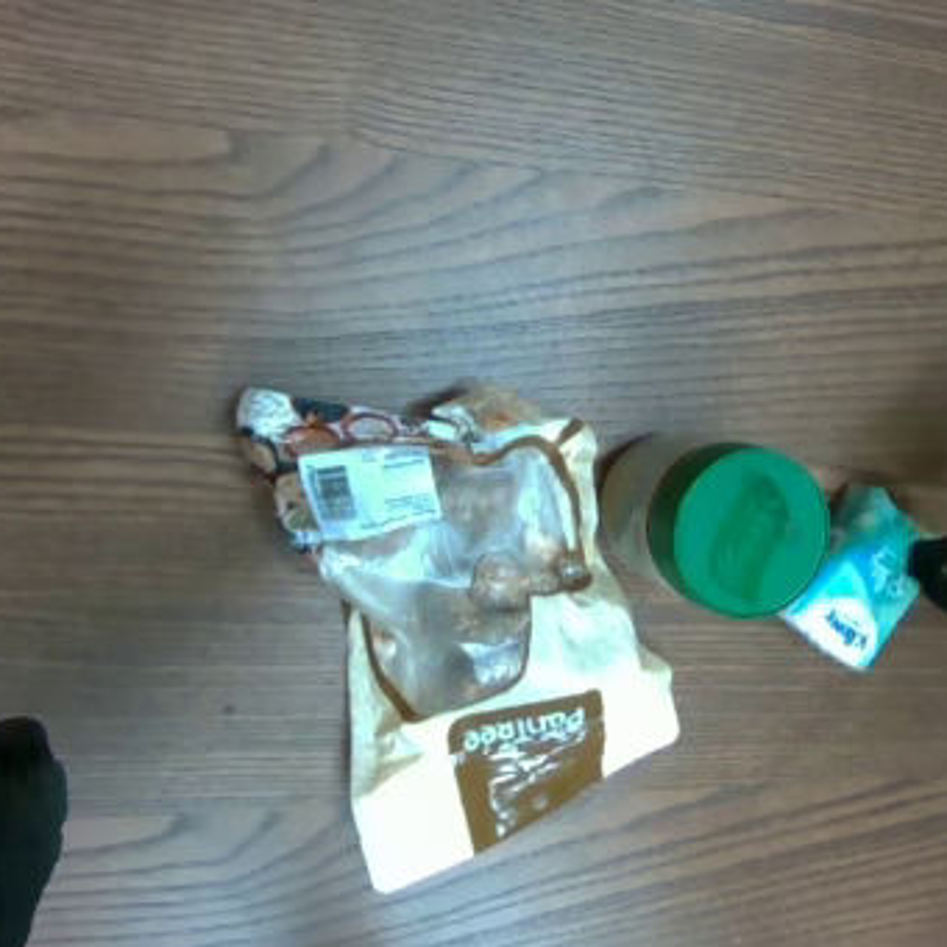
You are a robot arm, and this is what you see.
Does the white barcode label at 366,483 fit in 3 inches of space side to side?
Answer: Yes
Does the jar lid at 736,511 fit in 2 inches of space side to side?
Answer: No
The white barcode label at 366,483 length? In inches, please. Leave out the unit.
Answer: 1.9
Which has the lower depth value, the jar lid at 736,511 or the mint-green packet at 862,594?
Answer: jar lid
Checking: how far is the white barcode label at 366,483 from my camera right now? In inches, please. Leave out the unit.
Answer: 13.6
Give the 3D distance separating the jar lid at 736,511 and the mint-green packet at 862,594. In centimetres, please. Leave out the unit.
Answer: 11.4
